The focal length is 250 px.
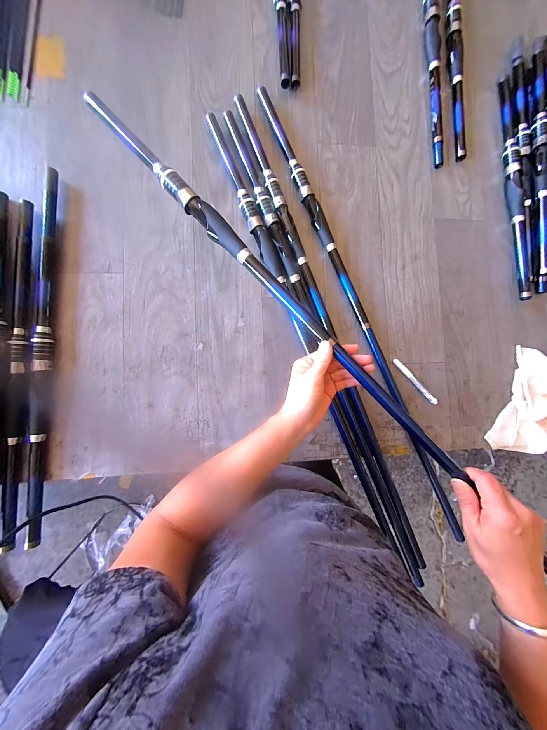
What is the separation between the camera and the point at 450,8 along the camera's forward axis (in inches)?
21.77

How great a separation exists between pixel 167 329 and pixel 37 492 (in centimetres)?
34.6

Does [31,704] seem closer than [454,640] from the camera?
Yes

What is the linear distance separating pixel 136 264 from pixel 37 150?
0.275m

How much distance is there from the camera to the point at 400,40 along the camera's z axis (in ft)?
1.811

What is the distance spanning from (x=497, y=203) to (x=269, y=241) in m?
0.523

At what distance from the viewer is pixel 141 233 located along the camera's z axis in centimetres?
47.7

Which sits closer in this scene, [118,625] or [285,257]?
[118,625]

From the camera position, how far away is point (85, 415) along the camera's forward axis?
44.7cm

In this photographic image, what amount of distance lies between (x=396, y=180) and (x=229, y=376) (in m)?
0.537

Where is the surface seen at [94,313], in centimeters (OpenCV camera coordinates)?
(-31.8, -9.3, 45.4)

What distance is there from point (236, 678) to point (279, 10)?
0.952m

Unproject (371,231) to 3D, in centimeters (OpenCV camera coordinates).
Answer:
(20.2, -27.5, 52.5)

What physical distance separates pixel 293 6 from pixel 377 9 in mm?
192

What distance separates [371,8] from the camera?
542 millimetres

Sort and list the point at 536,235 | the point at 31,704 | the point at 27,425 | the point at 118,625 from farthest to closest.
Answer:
the point at 536,235
the point at 27,425
the point at 118,625
the point at 31,704

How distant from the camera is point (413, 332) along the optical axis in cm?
52.2

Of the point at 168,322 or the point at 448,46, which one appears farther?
the point at 448,46

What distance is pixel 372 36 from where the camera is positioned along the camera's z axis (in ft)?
1.778

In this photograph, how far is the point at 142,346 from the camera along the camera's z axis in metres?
0.462

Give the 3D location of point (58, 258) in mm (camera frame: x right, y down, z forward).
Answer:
(-378, -187, 448)

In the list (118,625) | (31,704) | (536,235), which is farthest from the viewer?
(536,235)

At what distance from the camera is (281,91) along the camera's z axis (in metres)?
0.514
